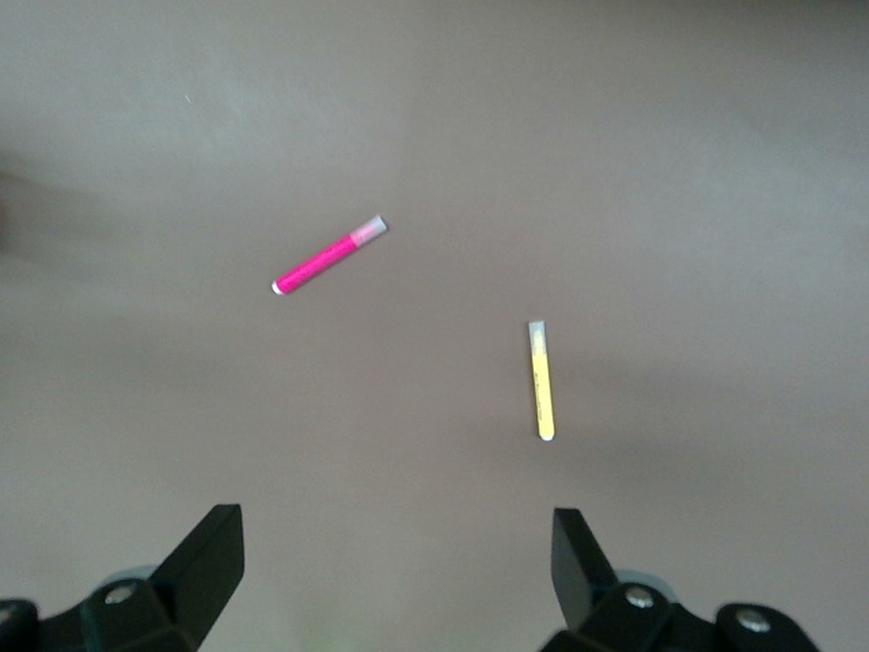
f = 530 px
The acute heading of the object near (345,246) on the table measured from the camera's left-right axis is 31 deg.
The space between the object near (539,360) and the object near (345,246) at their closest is 7.0 inches.
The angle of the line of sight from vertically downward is 12 deg.
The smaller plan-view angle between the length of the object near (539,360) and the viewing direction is 8 deg.
